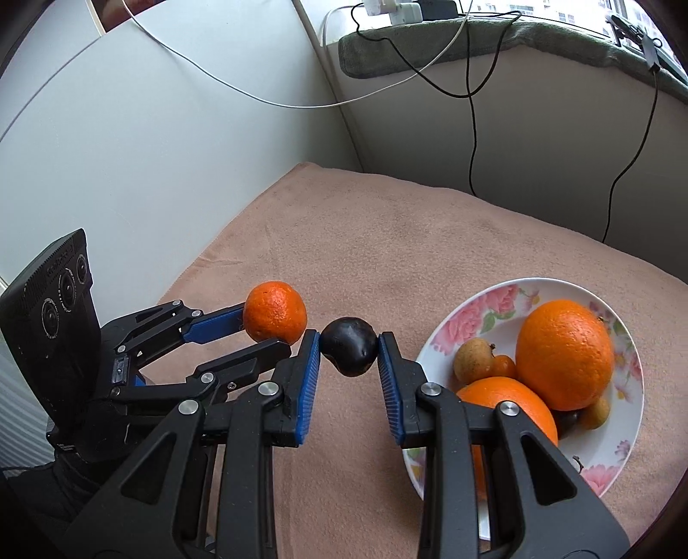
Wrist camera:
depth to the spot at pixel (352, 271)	26 cm.
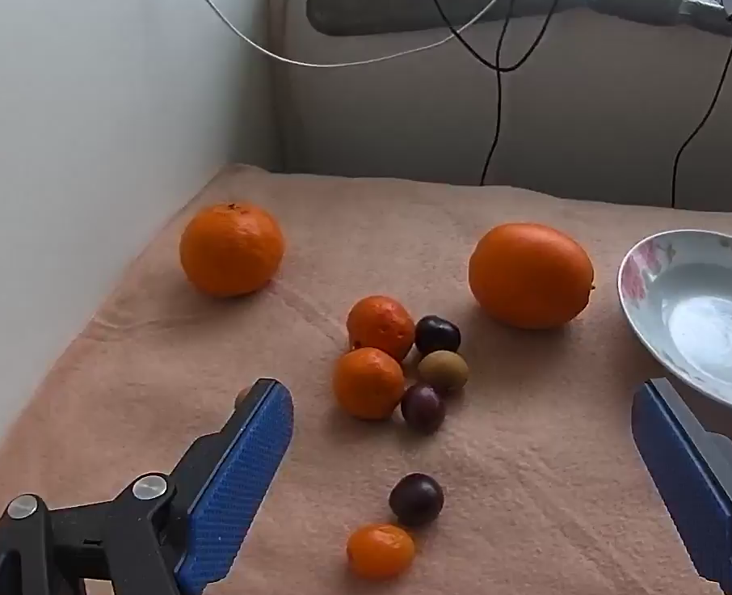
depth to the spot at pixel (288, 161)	62 cm.
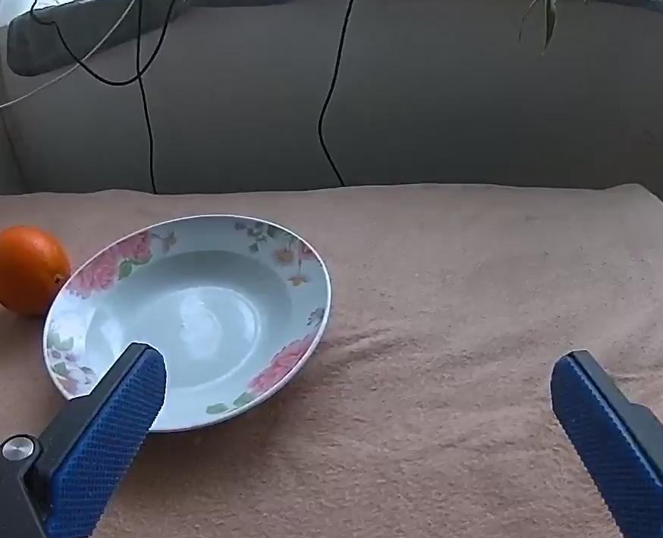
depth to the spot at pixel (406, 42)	45 cm.
